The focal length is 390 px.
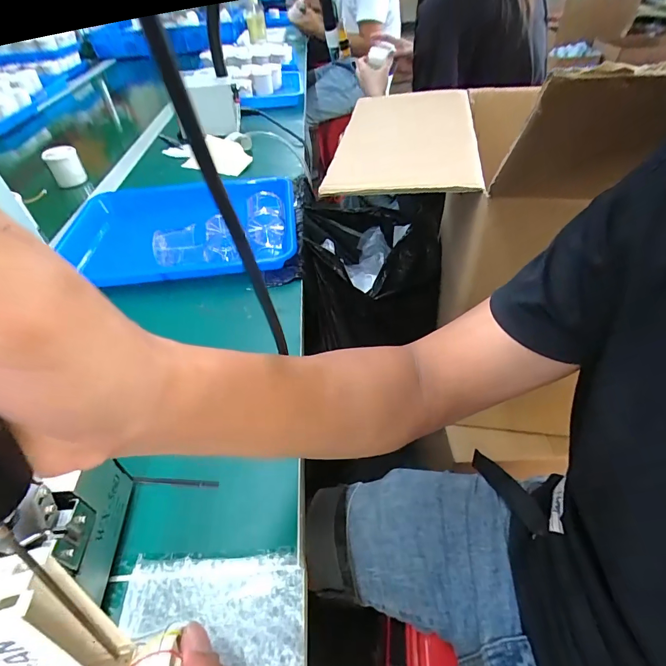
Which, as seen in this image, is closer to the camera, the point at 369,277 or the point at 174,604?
the point at 174,604

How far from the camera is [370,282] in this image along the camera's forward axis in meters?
0.700

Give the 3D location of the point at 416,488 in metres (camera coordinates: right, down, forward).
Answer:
(0.109, 0.204, 0.513)

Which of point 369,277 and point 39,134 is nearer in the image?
point 369,277

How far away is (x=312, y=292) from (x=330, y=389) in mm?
391

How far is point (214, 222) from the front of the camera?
21.10 inches

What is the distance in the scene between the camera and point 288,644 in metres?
0.241

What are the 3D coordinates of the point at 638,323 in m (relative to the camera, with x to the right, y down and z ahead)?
(0.165, -0.005, 0.210)

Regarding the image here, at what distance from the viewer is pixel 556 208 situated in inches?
15.08

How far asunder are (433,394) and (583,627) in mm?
248

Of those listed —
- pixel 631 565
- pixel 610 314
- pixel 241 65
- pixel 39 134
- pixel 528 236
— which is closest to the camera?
pixel 610 314

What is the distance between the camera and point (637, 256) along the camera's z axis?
20.9 centimetres

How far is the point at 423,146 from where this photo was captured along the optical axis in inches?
29.92

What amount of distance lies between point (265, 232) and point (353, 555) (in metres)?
0.446

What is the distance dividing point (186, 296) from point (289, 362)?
34.4 centimetres

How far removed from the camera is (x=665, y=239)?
200mm

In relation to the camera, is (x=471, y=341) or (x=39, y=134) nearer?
(x=471, y=341)

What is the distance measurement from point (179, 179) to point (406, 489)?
0.750 metres

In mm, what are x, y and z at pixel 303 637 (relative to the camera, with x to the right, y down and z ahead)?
(-19, 191, 246)

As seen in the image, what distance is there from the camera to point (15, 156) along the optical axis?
1178mm

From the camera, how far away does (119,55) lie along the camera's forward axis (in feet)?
5.828

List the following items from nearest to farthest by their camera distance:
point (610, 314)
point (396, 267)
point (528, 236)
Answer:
point (610, 314) < point (528, 236) < point (396, 267)

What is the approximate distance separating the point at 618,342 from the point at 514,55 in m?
0.850
